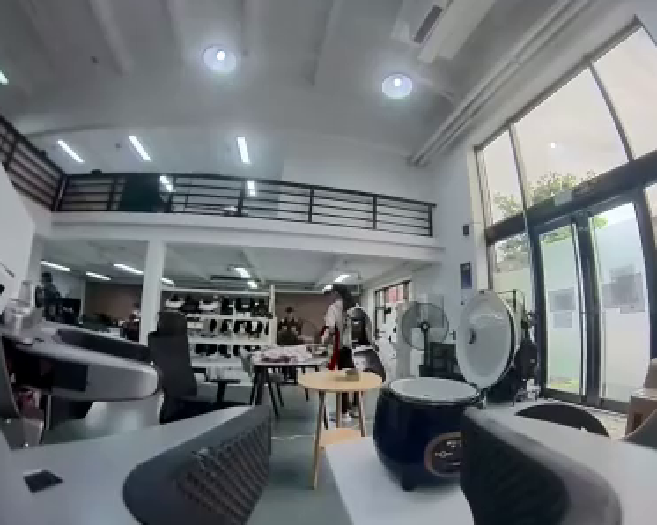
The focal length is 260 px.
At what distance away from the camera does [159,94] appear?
5310 mm

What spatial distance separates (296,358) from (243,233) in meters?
3.413

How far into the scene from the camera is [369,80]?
520.1 cm

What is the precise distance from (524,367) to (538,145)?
3669 millimetres

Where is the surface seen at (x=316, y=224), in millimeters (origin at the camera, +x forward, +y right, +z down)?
(5472, -256, -774)

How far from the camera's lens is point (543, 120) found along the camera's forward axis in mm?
3452

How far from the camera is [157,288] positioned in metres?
4.968

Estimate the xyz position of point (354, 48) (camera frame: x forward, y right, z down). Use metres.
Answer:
(4.517, 0.421, -4.205)

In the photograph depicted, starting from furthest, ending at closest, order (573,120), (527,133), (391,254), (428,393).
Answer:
(391,254) → (527,133) → (573,120) → (428,393)

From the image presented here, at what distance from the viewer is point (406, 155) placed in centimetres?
647.7

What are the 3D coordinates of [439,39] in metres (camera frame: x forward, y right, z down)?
(3.451, 1.682, -3.655)

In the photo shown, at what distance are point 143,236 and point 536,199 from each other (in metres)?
7.471

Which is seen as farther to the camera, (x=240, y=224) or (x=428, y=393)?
(x=240, y=224)

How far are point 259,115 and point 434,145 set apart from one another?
4.088 meters

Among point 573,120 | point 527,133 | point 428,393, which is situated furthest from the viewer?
point 527,133

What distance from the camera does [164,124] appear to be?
5.783m

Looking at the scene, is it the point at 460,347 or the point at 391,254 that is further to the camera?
the point at 391,254

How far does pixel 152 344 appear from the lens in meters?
1.860

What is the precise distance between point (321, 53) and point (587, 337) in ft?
21.758

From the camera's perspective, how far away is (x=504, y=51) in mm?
3355

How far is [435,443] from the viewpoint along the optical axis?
1.630 feet

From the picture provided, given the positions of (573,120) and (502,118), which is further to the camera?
(502,118)

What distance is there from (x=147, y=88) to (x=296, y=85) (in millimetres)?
3507
